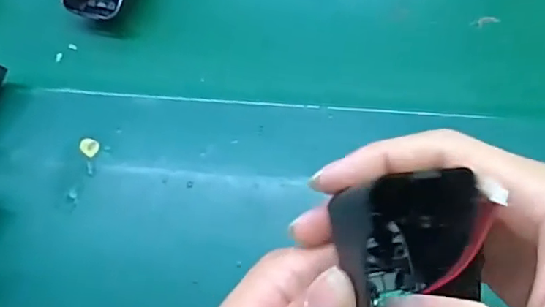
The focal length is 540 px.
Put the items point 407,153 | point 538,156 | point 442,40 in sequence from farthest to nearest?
point 442,40
point 538,156
point 407,153

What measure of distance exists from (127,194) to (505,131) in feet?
0.797

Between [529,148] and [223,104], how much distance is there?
20.1 cm

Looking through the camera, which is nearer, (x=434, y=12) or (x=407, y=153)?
(x=407, y=153)

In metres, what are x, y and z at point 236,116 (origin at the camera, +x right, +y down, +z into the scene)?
(-0.022, -0.024, 0.352)

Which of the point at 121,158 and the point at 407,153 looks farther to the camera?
the point at 121,158

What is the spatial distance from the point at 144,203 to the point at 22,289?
0.082m

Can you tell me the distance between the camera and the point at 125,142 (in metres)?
0.360

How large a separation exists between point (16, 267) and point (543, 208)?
300 millimetres

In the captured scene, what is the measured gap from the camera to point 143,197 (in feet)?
1.140

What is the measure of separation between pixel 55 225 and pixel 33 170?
0.130 ft

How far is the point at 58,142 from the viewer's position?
1.196 ft

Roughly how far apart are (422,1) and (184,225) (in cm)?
22.8

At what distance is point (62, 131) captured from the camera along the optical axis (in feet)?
1.205

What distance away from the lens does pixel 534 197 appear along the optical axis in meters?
0.160

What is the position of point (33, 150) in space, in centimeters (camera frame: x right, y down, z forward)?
(-14.8, -0.2, 36.5)

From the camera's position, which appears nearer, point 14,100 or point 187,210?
point 187,210

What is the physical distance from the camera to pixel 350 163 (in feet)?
0.614

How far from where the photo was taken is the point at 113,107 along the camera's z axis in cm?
36.6

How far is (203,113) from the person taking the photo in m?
0.354

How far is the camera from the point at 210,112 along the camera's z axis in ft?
1.158

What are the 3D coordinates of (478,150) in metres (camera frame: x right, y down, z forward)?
(0.069, -0.001, 0.174)

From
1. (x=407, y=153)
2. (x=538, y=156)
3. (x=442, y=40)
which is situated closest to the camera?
(x=407, y=153)
